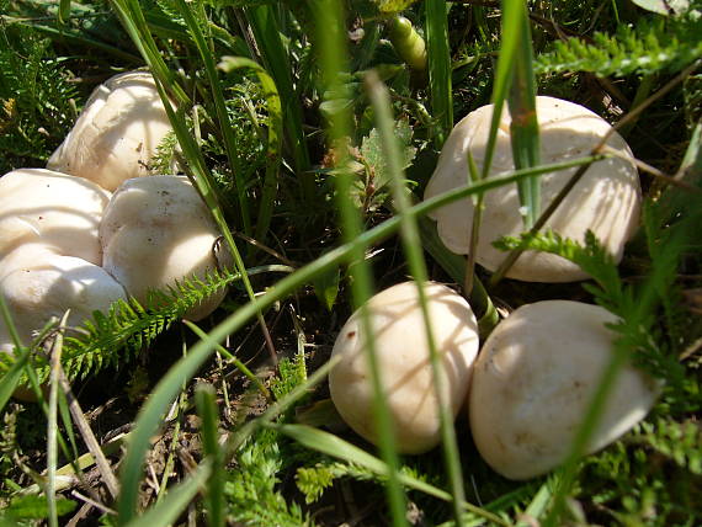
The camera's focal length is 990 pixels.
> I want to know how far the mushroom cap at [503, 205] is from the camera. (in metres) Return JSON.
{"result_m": 0.301}
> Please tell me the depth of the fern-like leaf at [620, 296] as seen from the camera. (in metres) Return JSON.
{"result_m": 0.266}
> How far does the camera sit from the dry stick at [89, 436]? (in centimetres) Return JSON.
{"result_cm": 29.8}
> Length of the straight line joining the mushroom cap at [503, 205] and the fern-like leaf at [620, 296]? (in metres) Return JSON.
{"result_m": 0.052}
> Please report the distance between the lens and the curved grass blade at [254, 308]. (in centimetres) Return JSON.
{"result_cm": 23.5}
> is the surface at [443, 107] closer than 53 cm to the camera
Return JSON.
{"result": true}
